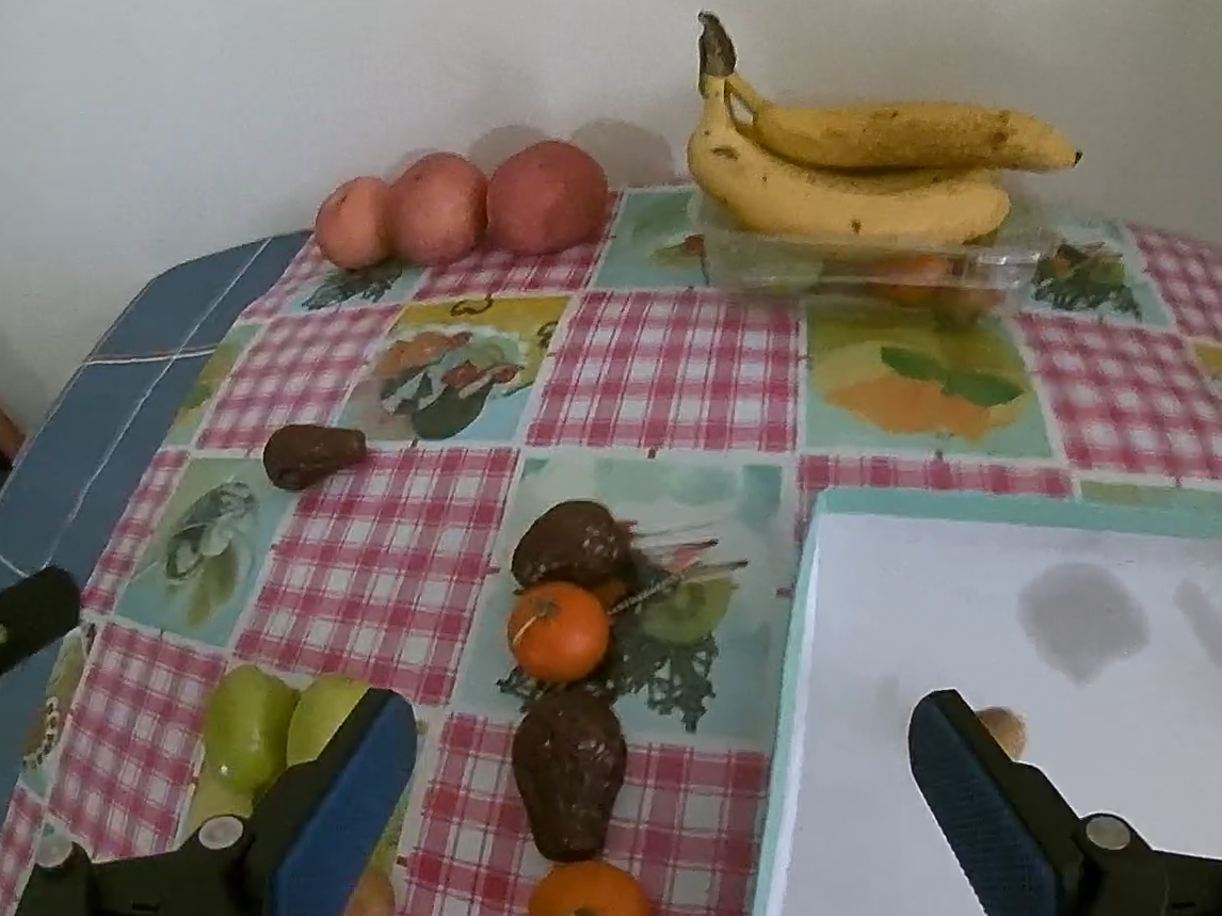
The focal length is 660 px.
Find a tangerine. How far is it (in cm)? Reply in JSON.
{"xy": [556, 628], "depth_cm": 21.6}
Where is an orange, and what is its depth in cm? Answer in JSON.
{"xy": [585, 906], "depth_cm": 16.3}
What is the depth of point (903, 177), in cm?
29.4
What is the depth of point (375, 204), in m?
0.401
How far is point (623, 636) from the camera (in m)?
0.243
